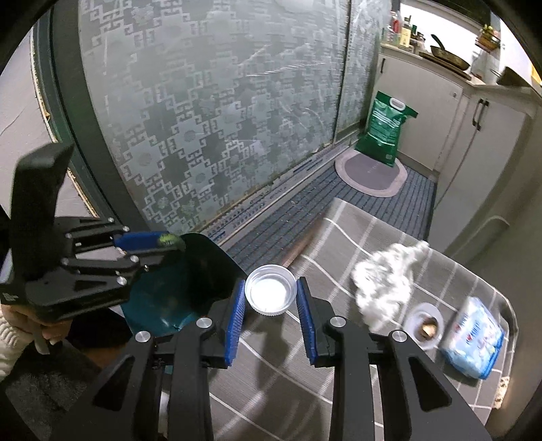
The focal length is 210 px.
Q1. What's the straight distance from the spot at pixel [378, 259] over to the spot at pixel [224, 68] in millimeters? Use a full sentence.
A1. The distance of the spot at pixel [378, 259] from the spot at pixel [224, 68] is about 457 millimetres.

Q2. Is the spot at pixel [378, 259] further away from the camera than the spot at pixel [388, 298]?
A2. yes

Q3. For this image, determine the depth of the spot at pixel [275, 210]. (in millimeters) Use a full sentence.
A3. In this image, the depth of the spot at pixel [275, 210] is roughly 827 millimetres.

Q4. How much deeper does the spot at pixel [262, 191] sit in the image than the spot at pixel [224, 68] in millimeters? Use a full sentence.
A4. The spot at pixel [262, 191] is farther from the camera than the spot at pixel [224, 68] by 374 millimetres.

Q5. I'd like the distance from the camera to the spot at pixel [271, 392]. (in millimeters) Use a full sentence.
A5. The estimated depth of the spot at pixel [271, 392] from the camera is 95 millimetres.

